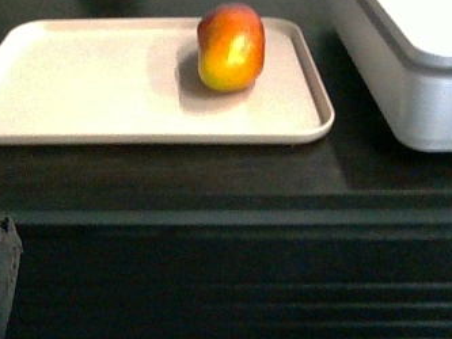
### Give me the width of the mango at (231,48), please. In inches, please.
2.2 inches or so.

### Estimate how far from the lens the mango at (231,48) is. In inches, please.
Somewhere near 17.7 inches.

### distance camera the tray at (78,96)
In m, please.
Around 0.477 meters.

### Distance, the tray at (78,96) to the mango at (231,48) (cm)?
roughly 14.0 centimeters

